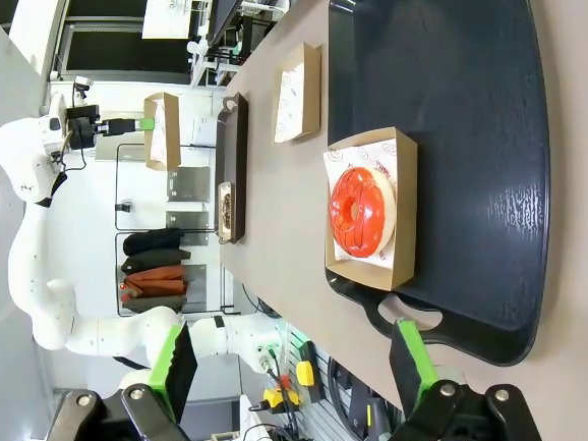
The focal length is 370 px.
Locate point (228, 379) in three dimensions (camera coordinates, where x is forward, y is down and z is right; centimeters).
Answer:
(453.7, 210.6, -86.4)

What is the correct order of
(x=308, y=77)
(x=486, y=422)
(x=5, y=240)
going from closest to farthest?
1. (x=486, y=422)
2. (x=308, y=77)
3. (x=5, y=240)

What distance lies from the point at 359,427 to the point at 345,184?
0.520 m

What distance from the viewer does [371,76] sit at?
39.6cm

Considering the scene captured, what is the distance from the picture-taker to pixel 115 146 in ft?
13.034

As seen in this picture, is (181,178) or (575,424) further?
(181,178)

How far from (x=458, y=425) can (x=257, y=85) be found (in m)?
0.845

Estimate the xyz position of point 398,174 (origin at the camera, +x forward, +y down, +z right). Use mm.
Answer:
(313, -40, 91)

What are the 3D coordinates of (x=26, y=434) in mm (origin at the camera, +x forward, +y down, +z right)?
(2631, 2217, -2772)

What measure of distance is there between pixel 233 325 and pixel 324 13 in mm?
844

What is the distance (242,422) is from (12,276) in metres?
0.973

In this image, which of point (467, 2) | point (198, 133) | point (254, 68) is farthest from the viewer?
point (198, 133)

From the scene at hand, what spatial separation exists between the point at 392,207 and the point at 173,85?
456.5cm

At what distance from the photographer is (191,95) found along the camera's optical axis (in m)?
4.348

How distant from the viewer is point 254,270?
0.830 m

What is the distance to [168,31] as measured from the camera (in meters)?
2.946

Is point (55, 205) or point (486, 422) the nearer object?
point (486, 422)

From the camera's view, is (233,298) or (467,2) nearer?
(467,2)

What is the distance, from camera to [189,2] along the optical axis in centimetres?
296.2

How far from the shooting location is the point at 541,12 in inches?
7.61

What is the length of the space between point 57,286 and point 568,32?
41.49 inches

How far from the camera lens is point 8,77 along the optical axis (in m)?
2.508

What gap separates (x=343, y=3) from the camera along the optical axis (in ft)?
1.392
